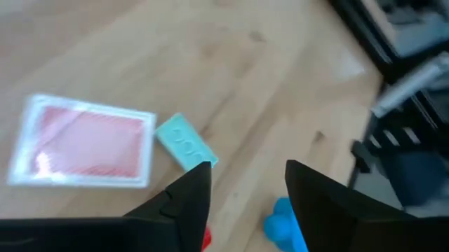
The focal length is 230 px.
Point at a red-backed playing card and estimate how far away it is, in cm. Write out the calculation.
Position in the image: (83, 146)
Edge pixels: (77, 186), (86, 101)
Span in the image = √((86 − 77)² + (186 − 101)²) = 85 px
Actual span ≈ 6.7 cm
Depth = focal length × actual span ÷ span in the image = 230 × 6.7 ÷ 85 = 18.1 cm
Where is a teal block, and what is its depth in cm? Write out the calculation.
Position in the image: (186, 142)
Edge pixels: (173, 156), (199, 136)
Span in the image = √((199 − 173)² + (156 − 136)²) = 33 px
Actual span ≈ 3.3 cm
Depth = focal length × actual span ÷ span in the image = 230 × 3.3 ÷ 33 = 23.0 cm
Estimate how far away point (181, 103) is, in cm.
24.2
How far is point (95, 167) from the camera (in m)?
0.176
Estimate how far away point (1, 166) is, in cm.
16.3
